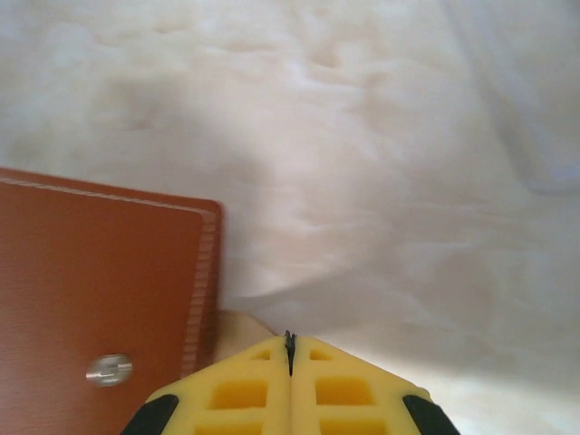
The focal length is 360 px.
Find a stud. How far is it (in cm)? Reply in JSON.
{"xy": [109, 369], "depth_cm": 10.4}
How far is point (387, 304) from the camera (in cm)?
12.6
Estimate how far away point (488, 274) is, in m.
0.117
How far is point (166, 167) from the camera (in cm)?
15.5
